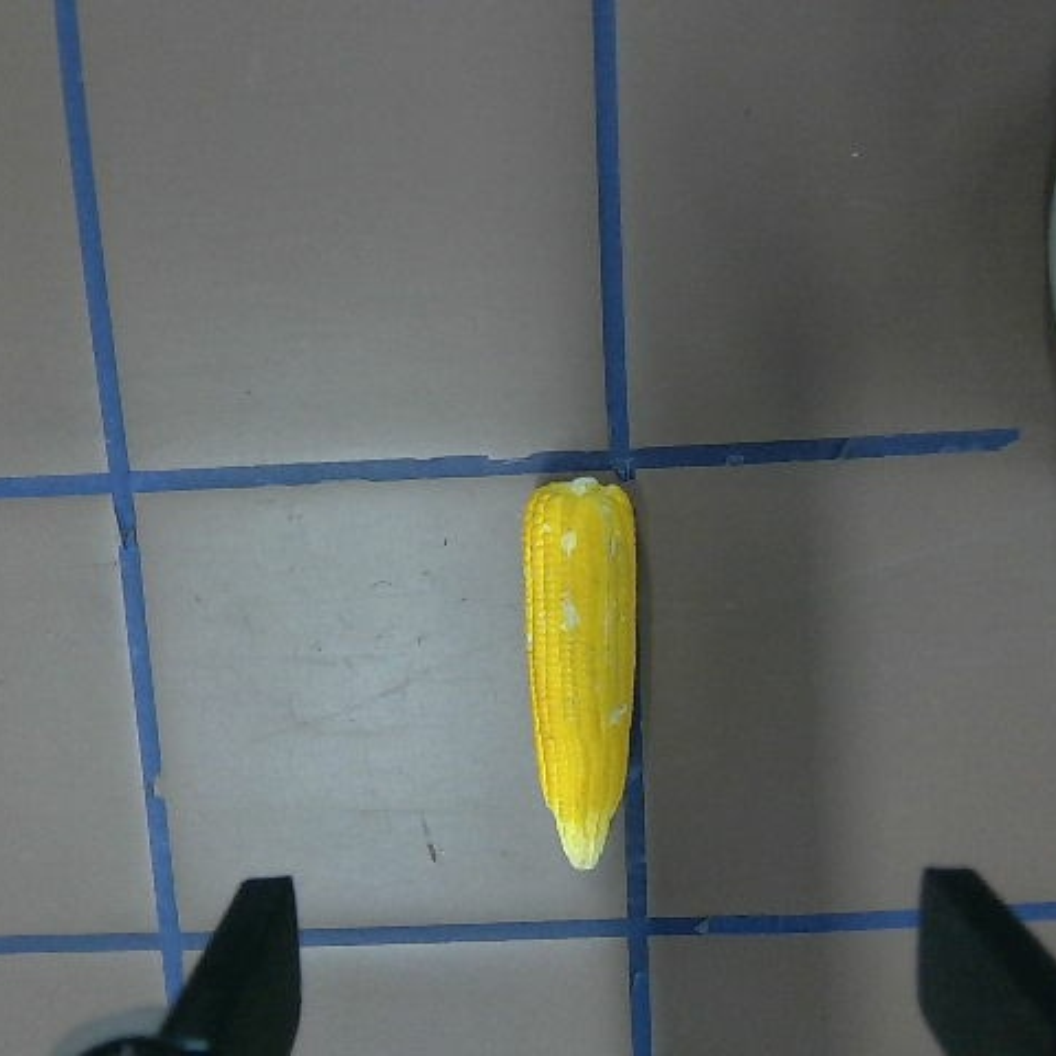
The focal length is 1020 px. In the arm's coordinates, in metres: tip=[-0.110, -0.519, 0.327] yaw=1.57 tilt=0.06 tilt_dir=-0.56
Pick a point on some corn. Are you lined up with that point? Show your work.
Corn: pixel (581, 540)
Spot straight below the gripper: (570, 566)
Offset right in the picture ≈ 0.005 m
Offset up in the picture ≈ 0.011 m
Picture right, in the arm's axes = (cos(yaw), sin(yaw)) = (cos(1.57), sin(1.57)) = (0.001, 1.000)
Picture up, in the arm's axes = (-sin(yaw), cos(yaw)) = (-1.000, 0.001)
Move = offset right * picture right + offset up * picture up = 0.005 * (0.001, 1.000) + 0.011 * (-1.000, 0.001) = (-0.011, 0.005) m
Goal = tip + move = (-0.110, -0.519) + (-0.011, 0.005) = (-0.121, -0.514) m
Length of the move = sqrt((-0.011)^2 + 0.005^2) = 0.012 m
Lined up (within 0.02 m)? 0.012 < 0.02, so yes
